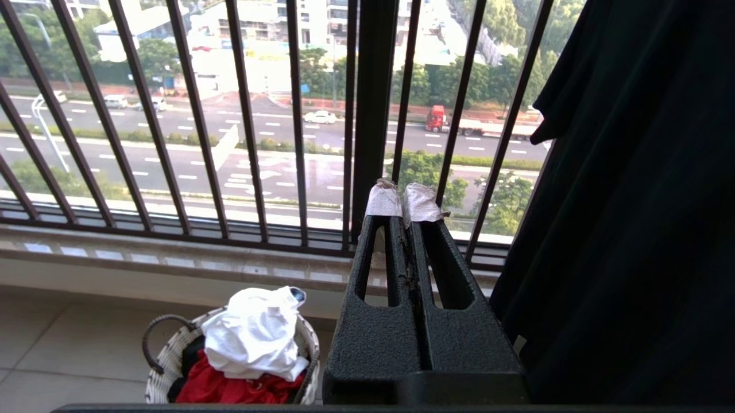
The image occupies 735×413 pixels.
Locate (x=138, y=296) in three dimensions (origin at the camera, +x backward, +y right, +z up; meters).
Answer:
(-1.384, -0.883, -0.336)

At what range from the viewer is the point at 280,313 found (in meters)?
0.852

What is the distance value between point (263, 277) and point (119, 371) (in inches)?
21.40

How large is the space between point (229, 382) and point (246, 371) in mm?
55

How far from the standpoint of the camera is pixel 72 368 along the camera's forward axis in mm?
1204

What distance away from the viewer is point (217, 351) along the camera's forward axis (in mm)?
772

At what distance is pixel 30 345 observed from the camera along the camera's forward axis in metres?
1.258

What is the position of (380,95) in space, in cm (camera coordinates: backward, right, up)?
(-90.3, 2.2, 27.6)

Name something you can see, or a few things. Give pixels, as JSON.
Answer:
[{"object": "basket", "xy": [166, 355]}]

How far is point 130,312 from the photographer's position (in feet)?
4.399

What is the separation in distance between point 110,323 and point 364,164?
1.103m

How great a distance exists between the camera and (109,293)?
1.388 metres

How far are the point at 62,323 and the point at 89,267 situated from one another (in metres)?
0.212

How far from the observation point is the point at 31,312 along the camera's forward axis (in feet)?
4.387

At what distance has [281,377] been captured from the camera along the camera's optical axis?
803mm
